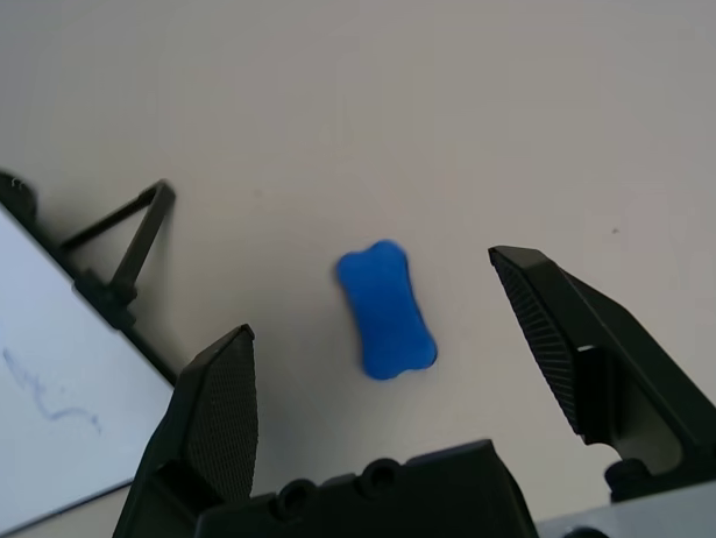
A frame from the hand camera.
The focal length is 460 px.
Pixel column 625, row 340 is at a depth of 8.0 centimeters.
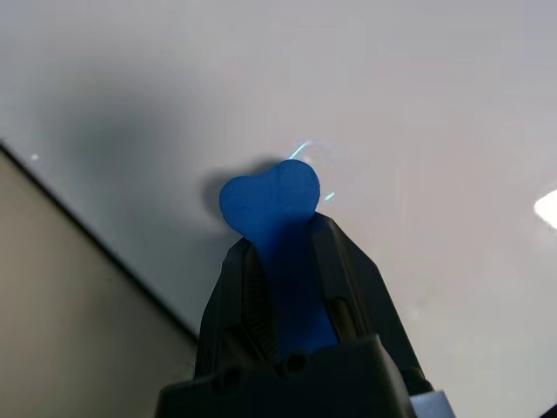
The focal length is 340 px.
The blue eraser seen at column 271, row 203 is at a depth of 12.3 centimeters.
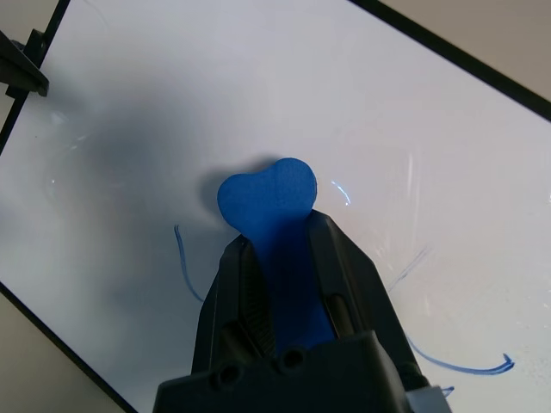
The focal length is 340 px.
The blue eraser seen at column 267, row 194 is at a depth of 12.3 centimeters.
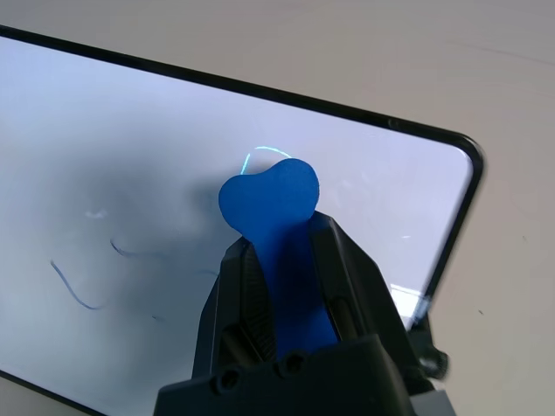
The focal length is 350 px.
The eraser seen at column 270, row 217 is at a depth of 11.9 centimeters.
